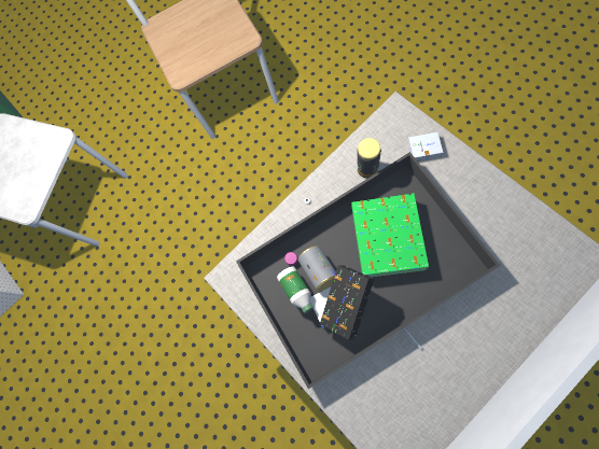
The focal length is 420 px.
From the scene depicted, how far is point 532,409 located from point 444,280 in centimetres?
39.7

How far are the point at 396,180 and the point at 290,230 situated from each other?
0.366 metres

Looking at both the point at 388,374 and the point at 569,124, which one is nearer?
the point at 388,374

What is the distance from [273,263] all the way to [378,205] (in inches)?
14.09

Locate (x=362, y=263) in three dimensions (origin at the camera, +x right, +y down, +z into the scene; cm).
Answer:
(17.6, 10.8, 116.1)

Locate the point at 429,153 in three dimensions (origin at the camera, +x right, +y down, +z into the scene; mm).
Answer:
(392, -215, 1259)

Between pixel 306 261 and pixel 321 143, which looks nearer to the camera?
pixel 306 261

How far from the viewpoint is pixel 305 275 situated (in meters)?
1.234

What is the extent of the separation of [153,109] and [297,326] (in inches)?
64.28

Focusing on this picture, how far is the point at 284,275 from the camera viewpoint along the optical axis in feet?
3.820

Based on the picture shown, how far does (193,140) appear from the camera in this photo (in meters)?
2.193

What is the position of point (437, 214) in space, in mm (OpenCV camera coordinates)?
(409, -28, 1232)

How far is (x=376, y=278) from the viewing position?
1205mm

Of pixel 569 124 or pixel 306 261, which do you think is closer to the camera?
pixel 306 261

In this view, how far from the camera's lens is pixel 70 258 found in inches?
82.71

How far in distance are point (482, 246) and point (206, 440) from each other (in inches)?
55.72

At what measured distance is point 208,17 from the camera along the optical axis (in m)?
1.819

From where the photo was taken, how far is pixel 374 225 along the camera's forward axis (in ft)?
3.889

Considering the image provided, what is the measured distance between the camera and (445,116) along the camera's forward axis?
6.711 feet

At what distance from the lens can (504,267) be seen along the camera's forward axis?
1171 millimetres

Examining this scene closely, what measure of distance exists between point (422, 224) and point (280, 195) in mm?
947
